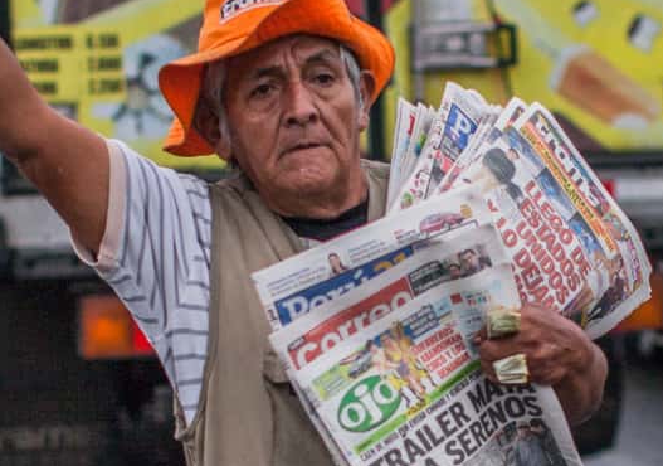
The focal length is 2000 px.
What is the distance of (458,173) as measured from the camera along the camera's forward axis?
2651 millimetres

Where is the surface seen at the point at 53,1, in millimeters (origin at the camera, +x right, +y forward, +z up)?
(-824, 5970, 685)

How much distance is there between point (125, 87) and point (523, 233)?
3.54 meters

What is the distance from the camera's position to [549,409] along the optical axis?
2.68 meters

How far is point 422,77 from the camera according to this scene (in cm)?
624

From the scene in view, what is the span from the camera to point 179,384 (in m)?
2.67

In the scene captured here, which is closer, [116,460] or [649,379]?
[116,460]

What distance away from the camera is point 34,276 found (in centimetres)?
612

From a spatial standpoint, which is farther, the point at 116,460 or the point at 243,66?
the point at 116,460

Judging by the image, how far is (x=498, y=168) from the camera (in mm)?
2648

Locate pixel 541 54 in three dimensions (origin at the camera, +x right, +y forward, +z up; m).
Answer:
(0.67, 6.34, 0.57)

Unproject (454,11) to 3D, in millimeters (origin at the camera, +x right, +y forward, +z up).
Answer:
(386, 6257, 692)

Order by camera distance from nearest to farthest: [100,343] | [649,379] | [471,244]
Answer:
[471,244] < [100,343] < [649,379]

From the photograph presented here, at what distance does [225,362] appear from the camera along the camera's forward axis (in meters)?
2.64

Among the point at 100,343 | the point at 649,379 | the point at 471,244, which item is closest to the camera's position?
the point at 471,244

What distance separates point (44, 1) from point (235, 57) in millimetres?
3292

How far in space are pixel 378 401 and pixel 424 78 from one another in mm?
3736

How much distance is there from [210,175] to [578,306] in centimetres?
362

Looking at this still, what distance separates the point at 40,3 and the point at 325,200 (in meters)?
3.38

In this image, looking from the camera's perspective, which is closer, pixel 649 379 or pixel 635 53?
pixel 635 53

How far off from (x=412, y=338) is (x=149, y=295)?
359 millimetres

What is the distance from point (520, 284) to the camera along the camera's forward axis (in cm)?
262

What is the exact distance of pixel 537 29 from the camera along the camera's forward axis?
6.33 meters
